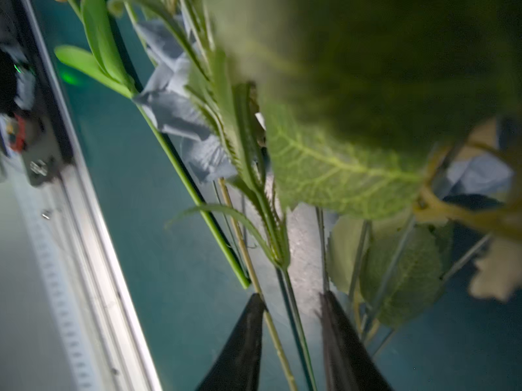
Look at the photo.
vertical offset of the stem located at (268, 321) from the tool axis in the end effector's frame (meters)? 0.068 down
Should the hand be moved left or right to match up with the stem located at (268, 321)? left
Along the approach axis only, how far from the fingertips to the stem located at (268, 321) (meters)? 0.040
